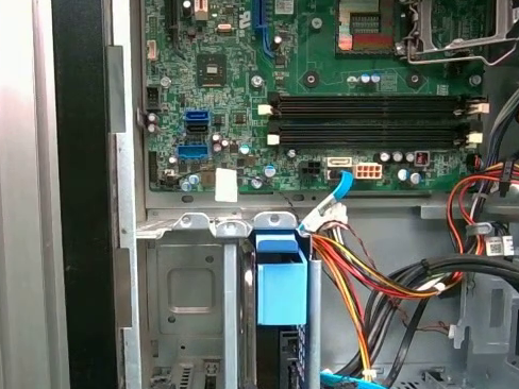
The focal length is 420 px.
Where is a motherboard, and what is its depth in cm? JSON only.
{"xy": [284, 84], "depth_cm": 30.3}
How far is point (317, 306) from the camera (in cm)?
18.8
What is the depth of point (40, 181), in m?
0.330
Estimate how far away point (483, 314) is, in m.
0.279
